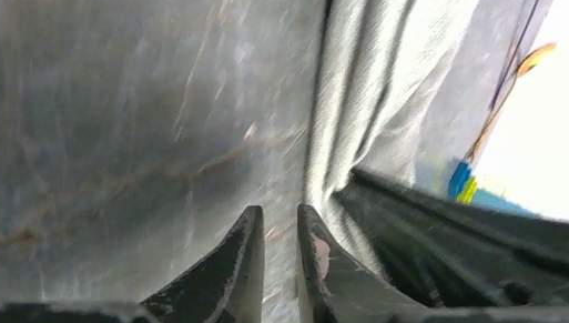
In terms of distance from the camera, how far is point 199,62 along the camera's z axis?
113 millimetres

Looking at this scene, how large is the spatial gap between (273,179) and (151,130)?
2.68 inches

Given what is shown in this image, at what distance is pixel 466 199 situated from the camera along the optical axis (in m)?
0.567

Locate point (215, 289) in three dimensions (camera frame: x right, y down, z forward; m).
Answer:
(-0.012, 0.023, 0.085)

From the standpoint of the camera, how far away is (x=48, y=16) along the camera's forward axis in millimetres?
78

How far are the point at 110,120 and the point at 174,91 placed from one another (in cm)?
1.8

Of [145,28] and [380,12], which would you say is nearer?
[145,28]

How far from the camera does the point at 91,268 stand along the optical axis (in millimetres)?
112

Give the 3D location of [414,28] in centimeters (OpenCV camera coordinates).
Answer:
(4.6, -4.7, 16.8)

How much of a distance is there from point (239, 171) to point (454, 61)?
0.223m

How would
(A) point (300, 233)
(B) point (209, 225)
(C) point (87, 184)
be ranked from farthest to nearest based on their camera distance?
(B) point (209, 225) > (A) point (300, 233) > (C) point (87, 184)

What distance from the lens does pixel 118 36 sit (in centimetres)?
9.1

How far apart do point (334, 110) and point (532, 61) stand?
55.5cm

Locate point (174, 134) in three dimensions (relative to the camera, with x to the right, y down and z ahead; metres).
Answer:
(-0.027, -0.006, 0.116)

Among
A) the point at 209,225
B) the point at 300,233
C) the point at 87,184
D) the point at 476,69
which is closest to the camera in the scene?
the point at 87,184

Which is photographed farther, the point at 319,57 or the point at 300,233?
the point at 319,57

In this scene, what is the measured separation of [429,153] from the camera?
383 mm

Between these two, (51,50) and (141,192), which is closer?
(51,50)

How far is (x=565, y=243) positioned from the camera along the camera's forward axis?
0.160 meters

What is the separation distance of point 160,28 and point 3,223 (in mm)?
48

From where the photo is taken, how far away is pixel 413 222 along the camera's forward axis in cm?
18.0

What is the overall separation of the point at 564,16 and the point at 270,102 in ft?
2.247

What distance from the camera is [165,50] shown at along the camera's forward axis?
0.336ft
